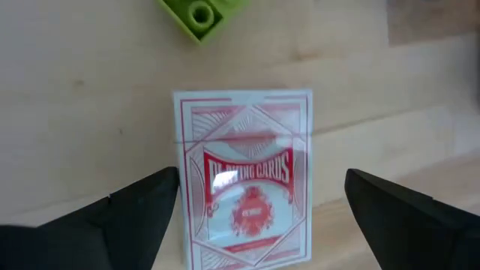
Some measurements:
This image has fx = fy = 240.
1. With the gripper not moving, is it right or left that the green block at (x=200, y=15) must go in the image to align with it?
right
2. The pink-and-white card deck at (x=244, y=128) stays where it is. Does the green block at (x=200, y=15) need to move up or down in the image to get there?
down
